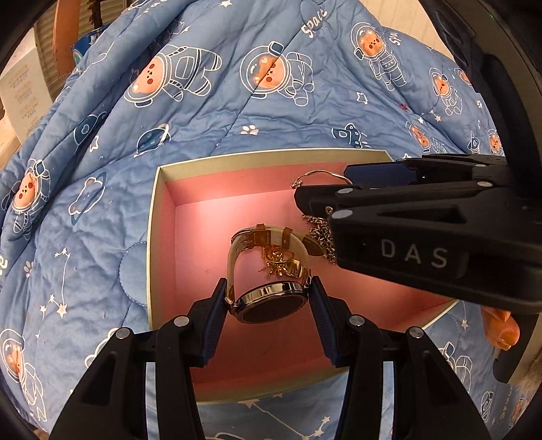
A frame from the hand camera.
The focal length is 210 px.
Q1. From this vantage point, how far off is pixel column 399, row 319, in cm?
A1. 13.7 centimeters

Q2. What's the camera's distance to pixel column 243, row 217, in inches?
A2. 6.8 inches

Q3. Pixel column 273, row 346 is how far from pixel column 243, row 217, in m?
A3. 0.104 meters

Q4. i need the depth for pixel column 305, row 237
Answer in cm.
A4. 13.9 centimeters

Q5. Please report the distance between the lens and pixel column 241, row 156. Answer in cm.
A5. 14.4 centimeters

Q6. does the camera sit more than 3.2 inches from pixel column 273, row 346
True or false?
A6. True

